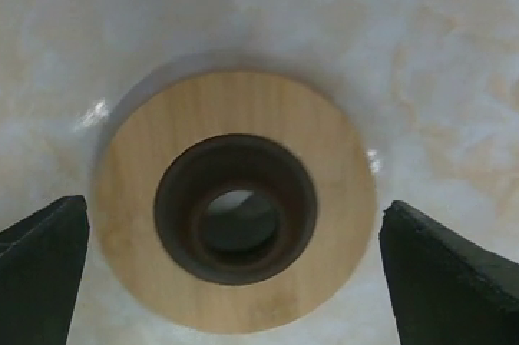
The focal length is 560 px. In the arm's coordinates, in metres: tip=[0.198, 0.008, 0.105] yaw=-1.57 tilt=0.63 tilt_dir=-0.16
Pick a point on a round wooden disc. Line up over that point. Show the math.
Round wooden disc: pixel (217, 103)
Spot straight below the gripper: (209, 142)
Gap right in the image ≈ 0.003 m
Gap up in the image ≈ 0.015 m
Image right, in the arm's axes = (cos(yaw), sin(yaw)) = (cos(-1.57), sin(-1.57)) = (0.001, -1.000)
Image up, in the arm's axes = (-sin(yaw), cos(yaw)) = (1.000, 0.001)
Move = gap right · image right + gap up · image up = 0.003 · (0.001, -1.000) + 0.015 · (1.000, 0.001) = (0.015, -0.003) m
New position = tip + move = (0.198, 0.008) + (0.015, -0.003) = (0.213, 0.005) m
Length of the move = √(0.015² + (-0.003)²) = 0.015 m
Lined up before the move (within 0.02 m)? 0.015 < 0.02, so yes
